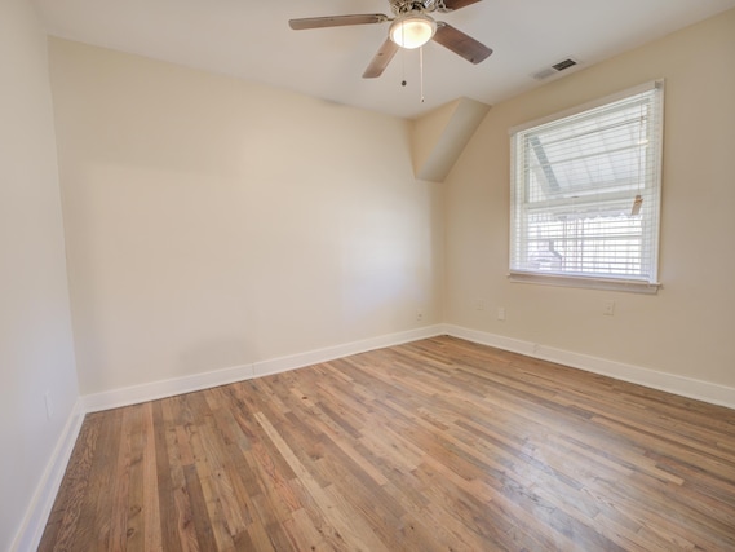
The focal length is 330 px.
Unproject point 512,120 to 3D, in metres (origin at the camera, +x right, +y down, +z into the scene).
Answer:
(1.48, -1.60, 3.41)

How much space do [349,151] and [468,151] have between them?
1.44m

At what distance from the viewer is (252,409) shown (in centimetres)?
234

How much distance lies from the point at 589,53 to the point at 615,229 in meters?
1.41

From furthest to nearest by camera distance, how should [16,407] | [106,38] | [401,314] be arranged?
1. [401,314]
2. [106,38]
3. [16,407]

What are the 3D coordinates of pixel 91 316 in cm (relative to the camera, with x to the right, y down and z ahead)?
(-199, 29, 226)

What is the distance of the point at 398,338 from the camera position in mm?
3895

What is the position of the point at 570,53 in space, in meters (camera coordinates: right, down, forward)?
(1.58, -1.74, 2.62)

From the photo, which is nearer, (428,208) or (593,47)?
(593,47)

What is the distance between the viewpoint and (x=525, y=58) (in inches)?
104

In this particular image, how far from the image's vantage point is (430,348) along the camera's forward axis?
12.1ft

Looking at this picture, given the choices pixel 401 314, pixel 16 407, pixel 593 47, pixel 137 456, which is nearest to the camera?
pixel 16 407

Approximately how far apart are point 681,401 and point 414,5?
312cm

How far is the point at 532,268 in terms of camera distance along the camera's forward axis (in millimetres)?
3393

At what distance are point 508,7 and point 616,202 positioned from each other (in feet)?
5.70

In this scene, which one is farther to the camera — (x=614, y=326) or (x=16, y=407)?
(x=614, y=326)

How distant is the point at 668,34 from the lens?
96.0 inches

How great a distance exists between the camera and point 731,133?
226 centimetres

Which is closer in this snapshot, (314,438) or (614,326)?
(314,438)

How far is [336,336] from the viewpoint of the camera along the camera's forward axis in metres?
3.43

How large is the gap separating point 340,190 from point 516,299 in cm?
219

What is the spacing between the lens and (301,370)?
121 inches

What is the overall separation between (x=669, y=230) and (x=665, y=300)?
1.73ft
